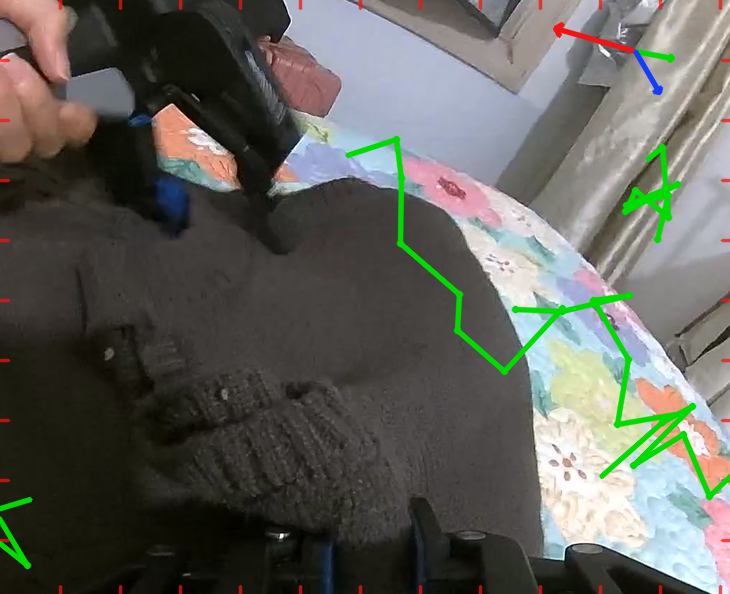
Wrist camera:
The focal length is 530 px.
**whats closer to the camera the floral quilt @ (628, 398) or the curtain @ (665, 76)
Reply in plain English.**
It's the floral quilt.

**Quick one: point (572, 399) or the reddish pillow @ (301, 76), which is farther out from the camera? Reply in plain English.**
The reddish pillow @ (301, 76), by depth.

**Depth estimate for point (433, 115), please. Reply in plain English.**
Somewhere near 117.2 cm.

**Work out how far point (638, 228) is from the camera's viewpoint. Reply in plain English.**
Point (638, 228) sits about 118.5 cm away.

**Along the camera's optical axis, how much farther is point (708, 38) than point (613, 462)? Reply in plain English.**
Point (708, 38) sits 54.1 cm further back.

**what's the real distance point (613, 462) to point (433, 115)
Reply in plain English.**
Approximately 97.8 cm.

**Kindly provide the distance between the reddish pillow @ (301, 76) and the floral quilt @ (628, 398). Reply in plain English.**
It comes to 57.3 cm.

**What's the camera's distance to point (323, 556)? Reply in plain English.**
Point (323, 556) sits about 9.3 cm away.

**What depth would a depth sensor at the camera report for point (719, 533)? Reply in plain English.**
That's 35.7 cm.

